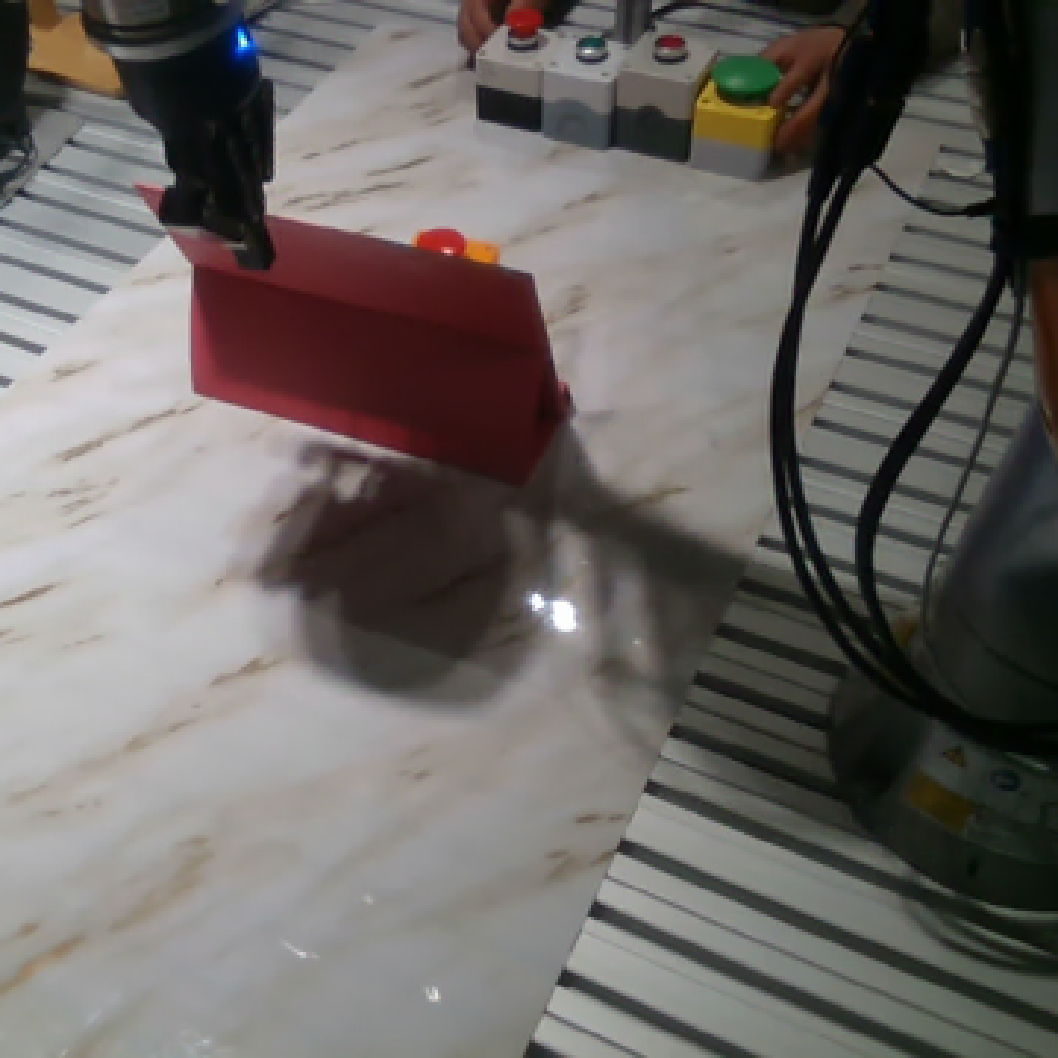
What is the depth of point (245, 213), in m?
0.802
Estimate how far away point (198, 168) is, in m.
0.749
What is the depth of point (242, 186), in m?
0.784
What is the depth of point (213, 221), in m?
0.765
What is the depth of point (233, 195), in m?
0.789
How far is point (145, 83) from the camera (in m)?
0.715
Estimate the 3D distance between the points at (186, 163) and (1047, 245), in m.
0.448
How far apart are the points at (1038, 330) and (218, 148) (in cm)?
44.7
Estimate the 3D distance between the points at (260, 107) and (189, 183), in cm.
9.3
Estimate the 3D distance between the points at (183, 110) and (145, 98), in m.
0.022
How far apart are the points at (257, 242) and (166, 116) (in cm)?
11.5
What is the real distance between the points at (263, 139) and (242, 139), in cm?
3.4
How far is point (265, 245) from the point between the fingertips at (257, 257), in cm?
1.0
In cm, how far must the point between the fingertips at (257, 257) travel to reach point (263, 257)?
1.9
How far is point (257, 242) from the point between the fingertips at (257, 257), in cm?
2.7
